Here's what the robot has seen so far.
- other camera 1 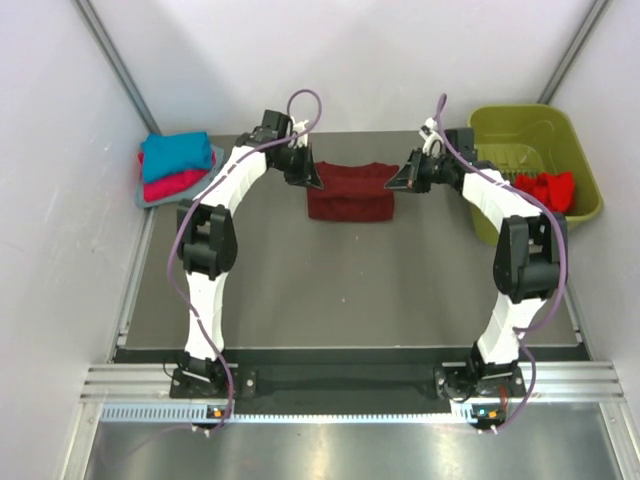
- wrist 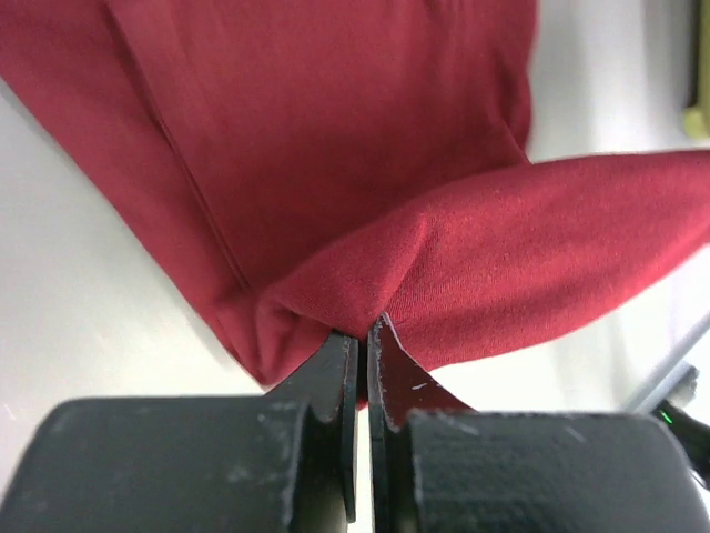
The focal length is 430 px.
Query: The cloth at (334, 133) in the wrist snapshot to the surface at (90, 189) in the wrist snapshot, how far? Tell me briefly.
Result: roughly 116 millimeters
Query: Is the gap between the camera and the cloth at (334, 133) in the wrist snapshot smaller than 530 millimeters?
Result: yes
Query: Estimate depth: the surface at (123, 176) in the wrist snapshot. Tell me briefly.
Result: That's 183 millimeters.
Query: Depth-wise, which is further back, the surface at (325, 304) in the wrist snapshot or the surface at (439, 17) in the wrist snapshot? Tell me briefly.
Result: Farther: the surface at (439, 17) in the wrist snapshot
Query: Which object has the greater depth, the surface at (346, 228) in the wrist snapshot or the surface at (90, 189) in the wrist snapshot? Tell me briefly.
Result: That would be the surface at (346, 228) in the wrist snapshot.
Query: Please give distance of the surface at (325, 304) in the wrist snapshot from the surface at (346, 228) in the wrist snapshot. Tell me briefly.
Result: Best guess: 114 millimeters.
